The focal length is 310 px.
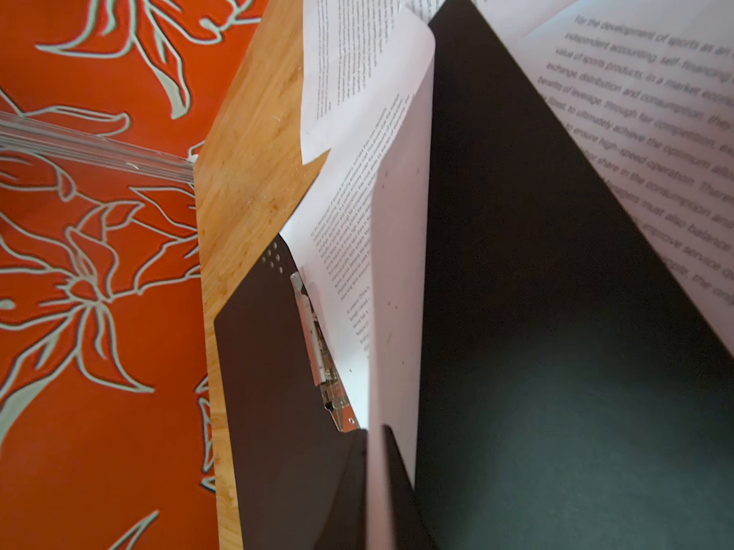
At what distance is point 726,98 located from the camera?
10.4 centimetres

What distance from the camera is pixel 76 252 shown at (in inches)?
20.20

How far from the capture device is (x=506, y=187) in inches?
6.34

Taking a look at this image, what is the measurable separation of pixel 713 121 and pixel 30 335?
70.3 cm

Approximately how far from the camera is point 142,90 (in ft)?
1.627

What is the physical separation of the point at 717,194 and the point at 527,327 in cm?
8.3

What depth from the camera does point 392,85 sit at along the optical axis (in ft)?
0.735

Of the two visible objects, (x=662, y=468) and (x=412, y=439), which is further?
(x=412, y=439)

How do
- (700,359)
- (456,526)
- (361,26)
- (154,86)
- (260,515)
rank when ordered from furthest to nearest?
(154,86) → (260,515) → (361,26) → (456,526) → (700,359)

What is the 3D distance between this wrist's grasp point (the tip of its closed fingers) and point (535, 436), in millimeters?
99

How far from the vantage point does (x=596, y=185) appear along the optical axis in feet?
0.433

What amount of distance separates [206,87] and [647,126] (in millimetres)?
593

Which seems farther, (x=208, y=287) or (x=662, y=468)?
(x=208, y=287)

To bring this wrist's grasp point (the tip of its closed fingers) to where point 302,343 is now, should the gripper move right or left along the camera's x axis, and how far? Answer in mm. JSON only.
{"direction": "left", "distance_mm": 64}

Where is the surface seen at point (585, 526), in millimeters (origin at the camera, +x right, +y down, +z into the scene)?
(95, 102, 133)

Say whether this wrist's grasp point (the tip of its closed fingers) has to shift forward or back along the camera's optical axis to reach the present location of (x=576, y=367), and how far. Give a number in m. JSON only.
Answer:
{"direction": "forward", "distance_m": 0.041}

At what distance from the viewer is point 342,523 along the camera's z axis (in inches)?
2.45

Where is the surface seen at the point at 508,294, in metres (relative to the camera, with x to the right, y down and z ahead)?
(0.074, 0.009, 0.159)

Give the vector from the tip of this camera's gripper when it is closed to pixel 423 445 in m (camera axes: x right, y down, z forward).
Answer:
(0.035, 0.053, 0.102)

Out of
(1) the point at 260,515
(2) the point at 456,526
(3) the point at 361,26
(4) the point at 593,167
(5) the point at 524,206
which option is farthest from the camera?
(1) the point at 260,515

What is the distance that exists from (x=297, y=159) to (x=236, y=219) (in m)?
0.170

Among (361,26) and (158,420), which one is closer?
(361,26)

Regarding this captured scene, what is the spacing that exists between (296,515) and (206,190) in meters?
0.489

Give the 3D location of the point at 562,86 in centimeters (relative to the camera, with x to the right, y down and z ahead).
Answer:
(9.4, -8.5, 14.2)

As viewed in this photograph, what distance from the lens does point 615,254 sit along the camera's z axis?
0.127m

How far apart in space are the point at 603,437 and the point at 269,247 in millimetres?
333

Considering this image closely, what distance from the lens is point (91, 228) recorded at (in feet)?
1.758
